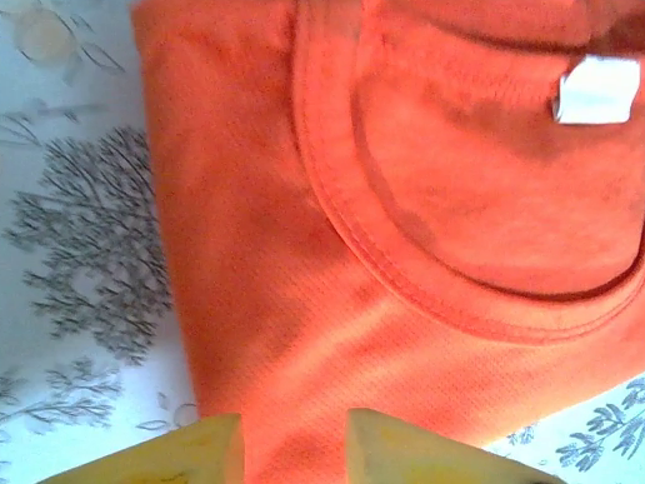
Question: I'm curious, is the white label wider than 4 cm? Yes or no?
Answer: No.

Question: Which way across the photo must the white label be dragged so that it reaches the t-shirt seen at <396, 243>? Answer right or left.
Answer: Left.

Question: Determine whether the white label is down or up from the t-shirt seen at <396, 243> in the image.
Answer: Up.

